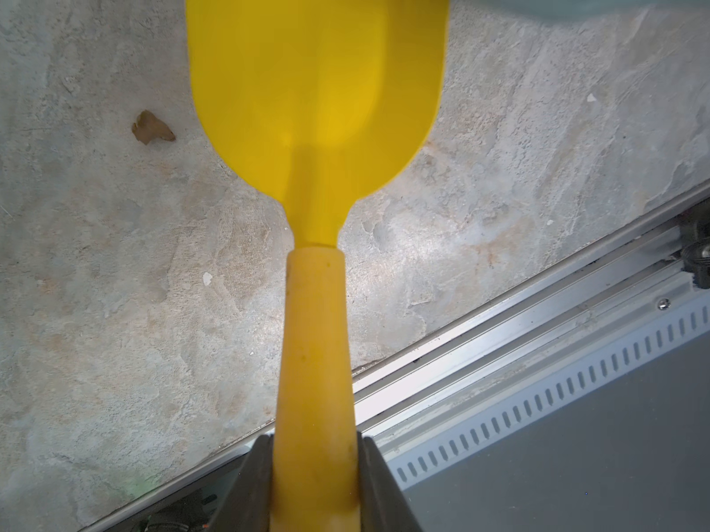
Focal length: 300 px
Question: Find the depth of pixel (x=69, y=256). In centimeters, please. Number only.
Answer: 18.0

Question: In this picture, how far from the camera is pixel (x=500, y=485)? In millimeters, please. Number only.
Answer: 315

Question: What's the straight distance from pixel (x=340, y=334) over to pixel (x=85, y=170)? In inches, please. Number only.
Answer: 8.1

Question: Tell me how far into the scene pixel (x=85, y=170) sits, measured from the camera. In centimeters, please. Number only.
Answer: 17.2

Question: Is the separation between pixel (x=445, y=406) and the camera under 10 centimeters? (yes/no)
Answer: no

